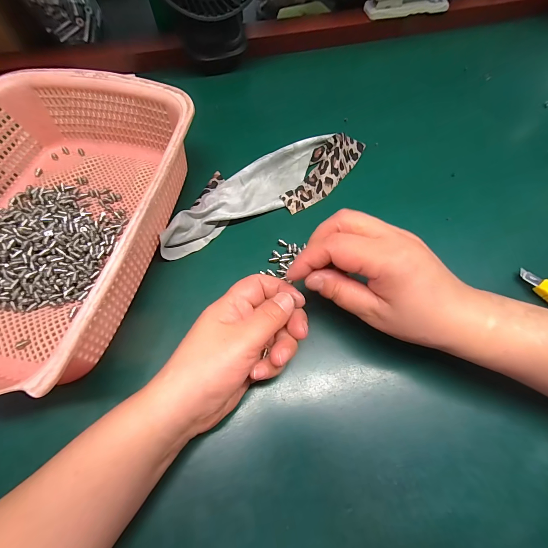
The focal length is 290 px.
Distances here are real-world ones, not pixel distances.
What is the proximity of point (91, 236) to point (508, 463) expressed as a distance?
1.289 feet

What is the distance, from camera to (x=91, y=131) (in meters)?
0.326

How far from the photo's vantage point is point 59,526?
0.141m

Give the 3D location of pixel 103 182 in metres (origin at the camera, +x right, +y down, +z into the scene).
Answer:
(-0.188, -0.101, 0.316)

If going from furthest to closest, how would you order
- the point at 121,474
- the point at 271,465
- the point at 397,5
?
the point at 397,5 > the point at 271,465 > the point at 121,474

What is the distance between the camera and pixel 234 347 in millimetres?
178

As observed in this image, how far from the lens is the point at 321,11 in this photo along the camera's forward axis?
46.1 centimetres

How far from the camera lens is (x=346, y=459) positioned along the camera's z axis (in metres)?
0.206

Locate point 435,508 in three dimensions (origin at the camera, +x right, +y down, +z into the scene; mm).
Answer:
(108, 157, 192)

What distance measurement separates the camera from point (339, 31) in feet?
1.467

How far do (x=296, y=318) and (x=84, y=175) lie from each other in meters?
0.291

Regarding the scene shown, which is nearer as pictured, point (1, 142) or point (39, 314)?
point (39, 314)

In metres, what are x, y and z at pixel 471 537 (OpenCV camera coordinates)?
(0.128, 0.171, 0.186)

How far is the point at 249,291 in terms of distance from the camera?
0.216 m

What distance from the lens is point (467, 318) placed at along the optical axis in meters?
0.179

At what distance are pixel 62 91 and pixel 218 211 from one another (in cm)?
20.1

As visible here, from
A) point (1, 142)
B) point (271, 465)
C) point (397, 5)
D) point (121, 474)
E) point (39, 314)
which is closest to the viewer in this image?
point (121, 474)

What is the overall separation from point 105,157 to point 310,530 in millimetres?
397

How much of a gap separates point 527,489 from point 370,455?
0.348 ft

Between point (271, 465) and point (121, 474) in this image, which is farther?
point (271, 465)

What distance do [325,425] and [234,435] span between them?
68 mm

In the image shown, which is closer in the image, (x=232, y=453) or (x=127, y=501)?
(x=127, y=501)

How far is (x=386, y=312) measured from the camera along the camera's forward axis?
0.186 metres
